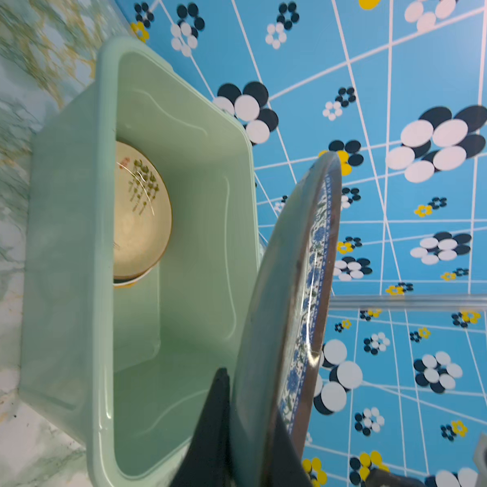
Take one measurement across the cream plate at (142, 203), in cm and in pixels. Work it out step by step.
True span ≈ 17.1 cm
Edges: (142, 274), (143, 155)
Apparent span = √((143 − 142)² + (274 − 155)²) = 119 px
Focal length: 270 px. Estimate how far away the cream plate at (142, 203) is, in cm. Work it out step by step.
Distance from the camera = focal length × true span ÷ apparent span = 270 × 17.1 ÷ 119 = 38.8 cm
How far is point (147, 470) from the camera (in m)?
0.214
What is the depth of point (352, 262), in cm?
87.4
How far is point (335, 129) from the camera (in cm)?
57.8
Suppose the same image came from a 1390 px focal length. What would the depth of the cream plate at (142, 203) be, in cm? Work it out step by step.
Distance from the camera = focal length × true span ÷ apparent span = 1390 × 17.1 ÷ 119 = 199.7 cm
